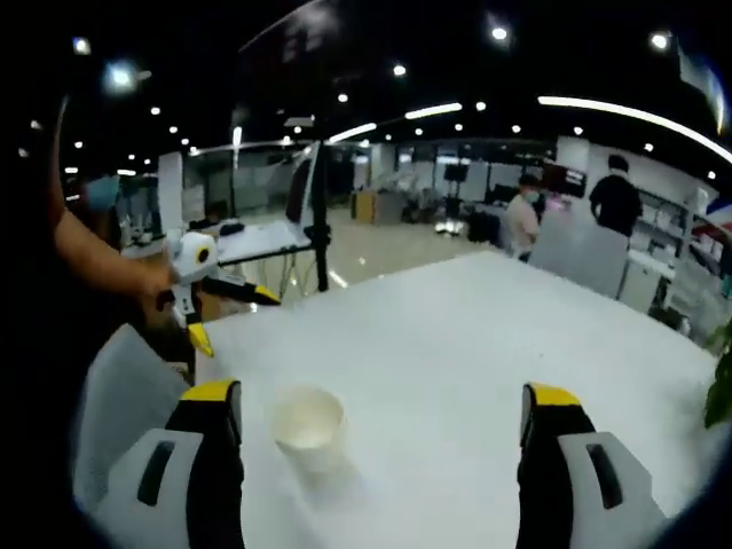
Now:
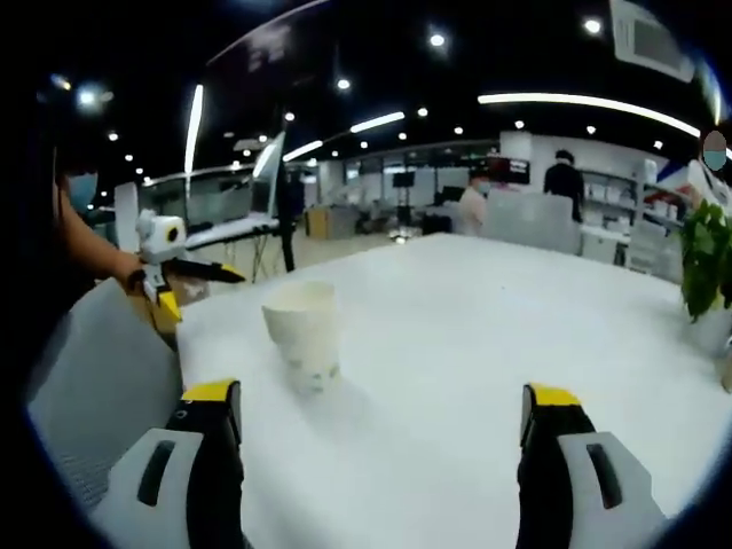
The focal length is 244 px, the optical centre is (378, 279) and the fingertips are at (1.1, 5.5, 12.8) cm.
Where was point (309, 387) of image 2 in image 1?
[316, 475]
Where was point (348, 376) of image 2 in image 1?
[357, 442]
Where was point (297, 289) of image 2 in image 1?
[305, 398]
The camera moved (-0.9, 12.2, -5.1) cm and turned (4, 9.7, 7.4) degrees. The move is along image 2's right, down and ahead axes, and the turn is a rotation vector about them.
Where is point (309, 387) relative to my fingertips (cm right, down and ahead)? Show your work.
Same point in image 1: (316, 475)
Lens distortion: too large to triangulate
Depth by eye ≈ 22.8 cm
Right of the camera ≈ -7.2 cm
Down from the camera ≈ 11.3 cm
From the fingertips = (right, down, depth) − fingertips = (-7.2, 11.3, 22.8) − (1.1, 5.5, 12.8) = (-8.3, 5.8, 10.0) cm
Between the fingers? no
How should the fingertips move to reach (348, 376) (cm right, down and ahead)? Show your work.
Same point in image 1: (357, 442)
Lens distortion: too large to triangulate
Depth by eye ≈ 26.8 cm
Right of the camera ≈ -3.5 cm
Down from the camera ≈ 11.4 cm
From the fingertips = (right, down, depth) − fingertips = (-3.5, 11.4, 26.8) − (1.1, 5.5, 12.8) = (-4.6, 5.9, 14.0) cm
Between the fingers? no
